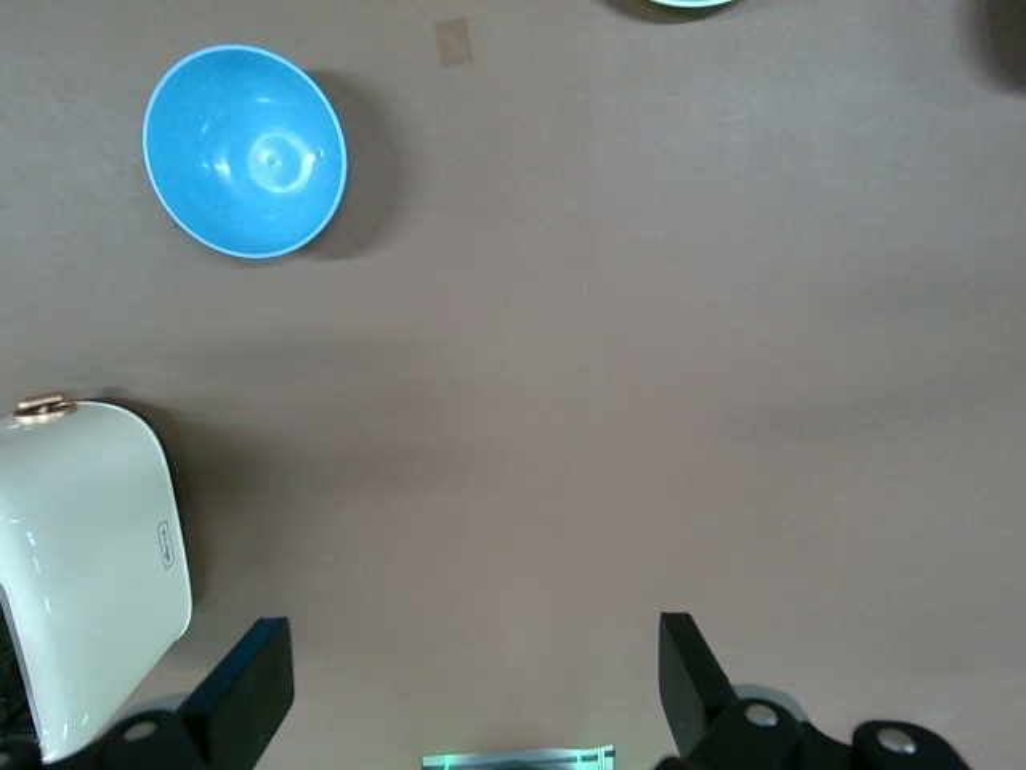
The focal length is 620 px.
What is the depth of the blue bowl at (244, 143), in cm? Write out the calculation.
Actual span ≈ 13.5 cm
Edges: (175, 220), (313, 82)
Span in the image = √((313 - 175)² + (220 - 82)²) = 195 px
Distance = focal length · actual span / span in the image = 620 · 13.5 / 195 = 42.9 cm
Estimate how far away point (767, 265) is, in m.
0.49
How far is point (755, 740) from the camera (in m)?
0.10
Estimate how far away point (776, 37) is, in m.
0.45
